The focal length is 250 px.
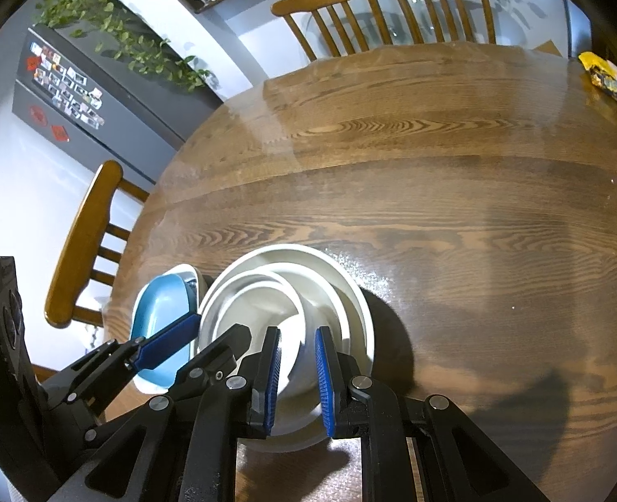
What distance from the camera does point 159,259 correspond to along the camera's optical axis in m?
0.355

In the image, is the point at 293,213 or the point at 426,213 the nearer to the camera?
the point at 426,213

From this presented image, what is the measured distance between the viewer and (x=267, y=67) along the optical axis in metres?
1.143

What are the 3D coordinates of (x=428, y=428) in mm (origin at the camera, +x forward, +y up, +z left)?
(58, -54, -38)

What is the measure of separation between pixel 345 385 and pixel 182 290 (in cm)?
23.6

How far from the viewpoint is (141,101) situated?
2.684 ft

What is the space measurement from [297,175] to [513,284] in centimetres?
24.8

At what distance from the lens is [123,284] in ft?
1.284

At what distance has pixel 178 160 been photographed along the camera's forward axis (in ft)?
1.642

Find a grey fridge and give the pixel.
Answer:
[73,93]

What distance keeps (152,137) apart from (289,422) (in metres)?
1.277

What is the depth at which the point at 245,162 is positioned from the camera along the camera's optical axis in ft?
1.156

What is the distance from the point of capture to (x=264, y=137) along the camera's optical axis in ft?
1.195

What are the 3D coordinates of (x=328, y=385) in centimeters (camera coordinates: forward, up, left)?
(7.7, -4.5, -0.7)

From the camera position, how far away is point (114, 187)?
1.646ft

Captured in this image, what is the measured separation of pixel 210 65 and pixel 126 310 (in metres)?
1.246

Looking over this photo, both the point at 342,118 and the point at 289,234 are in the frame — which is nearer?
the point at 289,234

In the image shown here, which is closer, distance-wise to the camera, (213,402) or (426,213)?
(213,402)
